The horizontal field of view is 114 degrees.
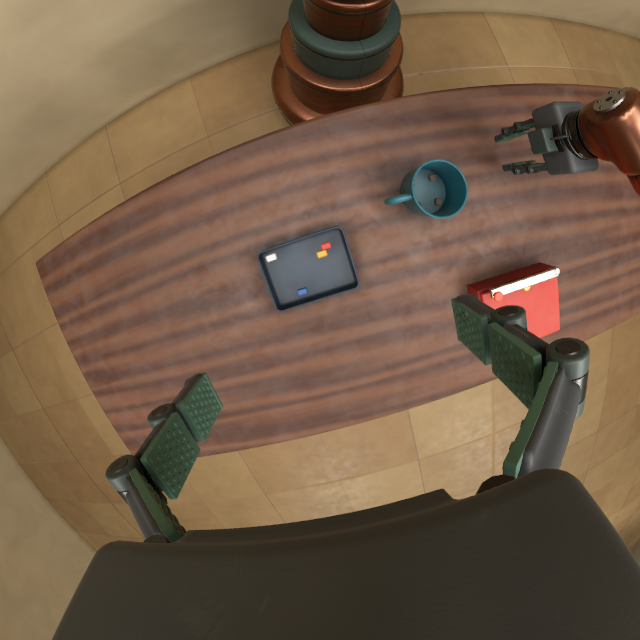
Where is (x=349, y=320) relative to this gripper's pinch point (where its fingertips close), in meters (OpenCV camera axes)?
(0.048, -0.019, 0.416)

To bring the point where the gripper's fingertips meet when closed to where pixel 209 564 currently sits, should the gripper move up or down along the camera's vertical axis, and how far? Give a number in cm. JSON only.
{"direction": "down", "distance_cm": 1.9}

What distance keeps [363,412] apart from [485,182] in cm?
51.4

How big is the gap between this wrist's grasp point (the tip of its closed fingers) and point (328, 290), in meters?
0.401

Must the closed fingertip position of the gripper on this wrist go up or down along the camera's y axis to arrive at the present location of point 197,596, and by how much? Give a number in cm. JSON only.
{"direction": "down", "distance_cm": 2.1}

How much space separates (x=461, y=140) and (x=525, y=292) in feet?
0.971

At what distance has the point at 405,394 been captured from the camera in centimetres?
63.6

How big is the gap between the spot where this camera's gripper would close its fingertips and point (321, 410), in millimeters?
508

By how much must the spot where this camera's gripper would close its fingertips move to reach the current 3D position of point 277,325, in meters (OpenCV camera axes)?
(-0.084, -0.010, 0.421)

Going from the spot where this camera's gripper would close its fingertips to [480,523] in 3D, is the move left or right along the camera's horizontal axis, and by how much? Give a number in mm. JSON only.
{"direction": "right", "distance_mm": 16}

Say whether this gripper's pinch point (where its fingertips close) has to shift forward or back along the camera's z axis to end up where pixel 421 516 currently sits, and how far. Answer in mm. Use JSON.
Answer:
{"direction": "back", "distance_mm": 130}

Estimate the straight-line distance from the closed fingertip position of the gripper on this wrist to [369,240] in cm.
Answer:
40.9

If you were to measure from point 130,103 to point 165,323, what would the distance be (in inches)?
50.93

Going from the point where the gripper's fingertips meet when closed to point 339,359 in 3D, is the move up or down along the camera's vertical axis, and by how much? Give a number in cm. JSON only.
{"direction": "down", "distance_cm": 5.5}

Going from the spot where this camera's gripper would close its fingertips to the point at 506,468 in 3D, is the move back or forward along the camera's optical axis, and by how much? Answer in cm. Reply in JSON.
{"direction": "back", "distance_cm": 11.0}

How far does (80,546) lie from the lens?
2281mm

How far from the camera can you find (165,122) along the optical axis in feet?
3.876

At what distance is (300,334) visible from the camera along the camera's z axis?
0.595 metres

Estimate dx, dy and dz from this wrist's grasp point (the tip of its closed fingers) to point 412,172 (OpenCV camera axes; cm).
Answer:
(13.5, -24.4, 27.1)

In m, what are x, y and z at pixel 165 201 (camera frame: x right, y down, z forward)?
(-0.282, -0.217, 0.516)
